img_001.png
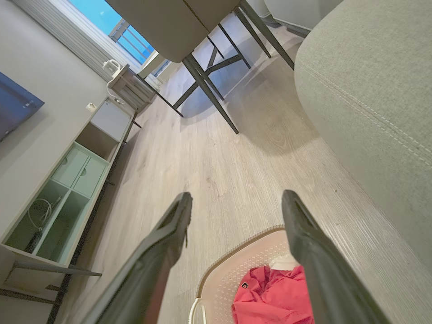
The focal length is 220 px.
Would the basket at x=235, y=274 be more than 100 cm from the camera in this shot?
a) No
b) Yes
a)
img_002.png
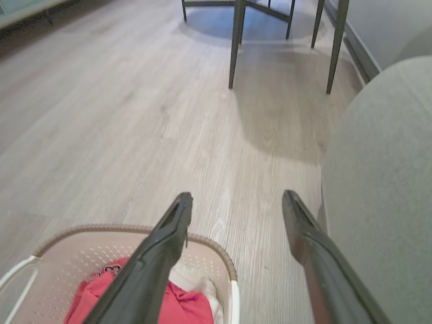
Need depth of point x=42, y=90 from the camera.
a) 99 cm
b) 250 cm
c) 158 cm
a)
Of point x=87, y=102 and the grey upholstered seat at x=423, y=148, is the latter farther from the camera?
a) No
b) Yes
a)
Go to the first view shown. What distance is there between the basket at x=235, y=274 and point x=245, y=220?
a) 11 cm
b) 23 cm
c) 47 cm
b)
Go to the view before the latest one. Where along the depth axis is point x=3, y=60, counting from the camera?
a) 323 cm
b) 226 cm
b)
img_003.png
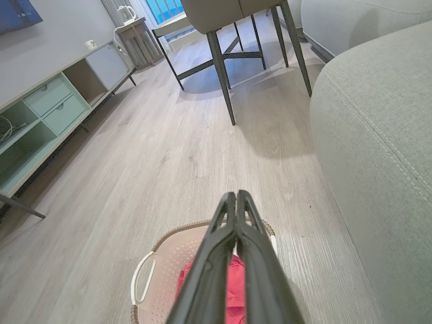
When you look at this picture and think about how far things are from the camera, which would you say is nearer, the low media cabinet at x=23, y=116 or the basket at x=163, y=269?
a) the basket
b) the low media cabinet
a)
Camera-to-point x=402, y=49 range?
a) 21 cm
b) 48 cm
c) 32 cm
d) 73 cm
c)
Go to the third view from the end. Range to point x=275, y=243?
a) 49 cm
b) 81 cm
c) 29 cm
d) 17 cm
a)
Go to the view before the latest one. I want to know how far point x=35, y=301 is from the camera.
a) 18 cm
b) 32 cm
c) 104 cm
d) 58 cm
b)
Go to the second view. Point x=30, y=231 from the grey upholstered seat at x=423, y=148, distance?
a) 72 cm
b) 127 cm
a)
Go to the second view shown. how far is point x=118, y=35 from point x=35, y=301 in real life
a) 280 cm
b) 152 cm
b)
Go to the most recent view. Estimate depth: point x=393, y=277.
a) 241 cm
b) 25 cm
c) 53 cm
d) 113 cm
b)
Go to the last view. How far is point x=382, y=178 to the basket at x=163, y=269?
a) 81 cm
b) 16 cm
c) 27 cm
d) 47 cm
d)
